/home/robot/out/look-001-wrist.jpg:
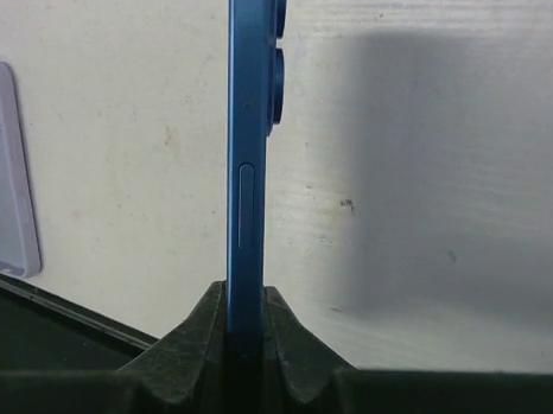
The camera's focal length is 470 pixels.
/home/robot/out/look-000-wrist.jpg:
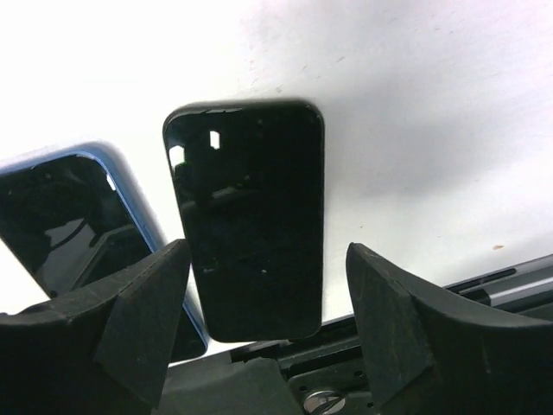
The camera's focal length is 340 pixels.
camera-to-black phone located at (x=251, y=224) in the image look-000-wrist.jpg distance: 173 mm
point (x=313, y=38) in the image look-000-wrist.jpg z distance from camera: 139 mm
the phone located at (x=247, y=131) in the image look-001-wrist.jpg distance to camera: 93 mm
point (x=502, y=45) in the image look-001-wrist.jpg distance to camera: 160 mm
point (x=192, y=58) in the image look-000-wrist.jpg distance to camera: 140 mm
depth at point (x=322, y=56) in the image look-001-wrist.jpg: 192 mm
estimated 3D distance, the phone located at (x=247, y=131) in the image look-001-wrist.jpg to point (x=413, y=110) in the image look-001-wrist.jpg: 104 mm
